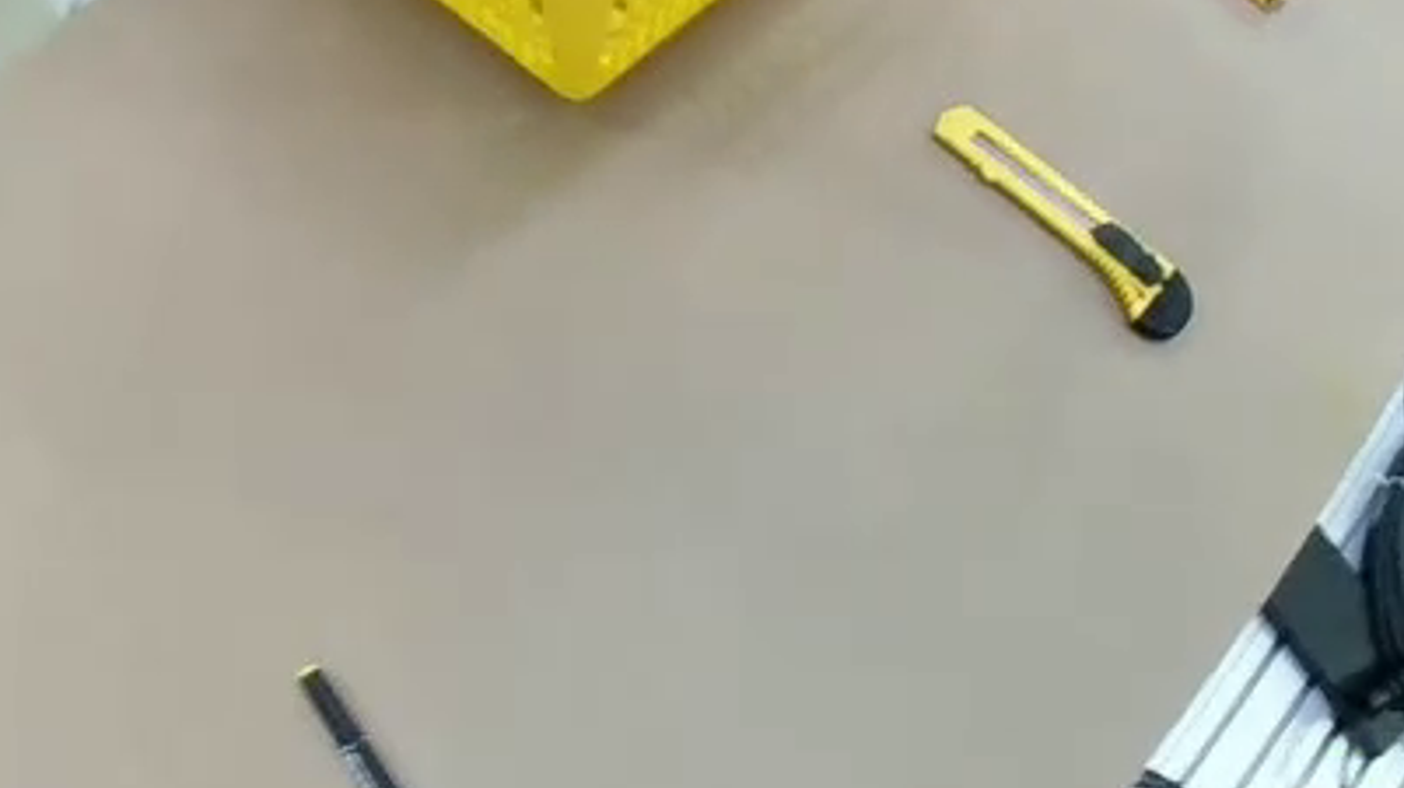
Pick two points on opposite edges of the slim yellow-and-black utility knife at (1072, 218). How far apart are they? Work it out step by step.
Real size ≈ 14.2 cm
Edges: (959, 110), (1184, 326)
Size in pixels = sqrt((1184 - 959)^2 + (326 - 110)^2) = 312 px
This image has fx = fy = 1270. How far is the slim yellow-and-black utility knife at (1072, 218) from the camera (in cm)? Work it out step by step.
Depth = focal length * real size / size in pixels = 1270 * 14.2 / 312 = 57.8 cm
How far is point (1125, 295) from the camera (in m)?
0.541
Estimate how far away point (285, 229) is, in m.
0.508
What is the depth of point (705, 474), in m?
0.503
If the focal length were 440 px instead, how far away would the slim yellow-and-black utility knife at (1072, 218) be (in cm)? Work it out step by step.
Depth = focal length * real size / size in pixels = 440 * 14.2 / 312 = 20.0 cm
